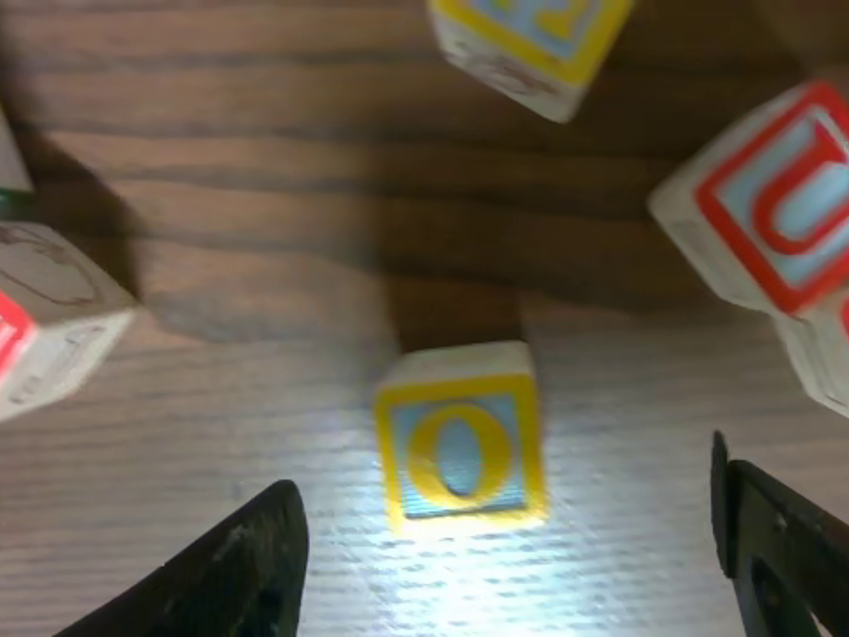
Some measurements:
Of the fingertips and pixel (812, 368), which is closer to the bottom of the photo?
The fingertips
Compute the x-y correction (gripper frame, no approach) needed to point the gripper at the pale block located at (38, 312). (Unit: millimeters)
Left 84 mm, up 29 mm
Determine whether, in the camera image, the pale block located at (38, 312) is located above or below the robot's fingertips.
Above
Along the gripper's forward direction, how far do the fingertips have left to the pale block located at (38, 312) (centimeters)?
2.2 cm
